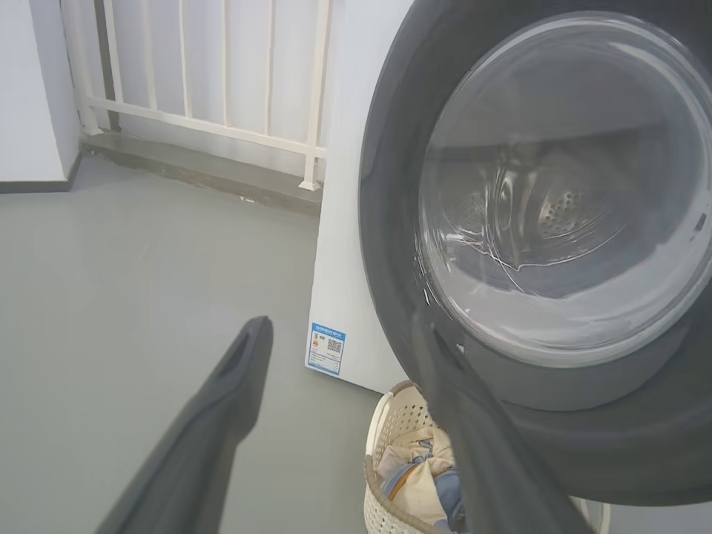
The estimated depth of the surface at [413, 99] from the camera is 420 millimetres.
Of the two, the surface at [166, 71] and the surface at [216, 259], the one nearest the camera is the surface at [216, 259].
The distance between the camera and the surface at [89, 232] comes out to 1030 millimetres.
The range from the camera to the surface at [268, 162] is 1349 millimetres.
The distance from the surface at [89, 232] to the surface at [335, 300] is 860 millimetres.
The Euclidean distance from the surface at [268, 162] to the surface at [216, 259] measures 511 millimetres.
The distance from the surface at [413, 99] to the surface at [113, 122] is 1494 millimetres.
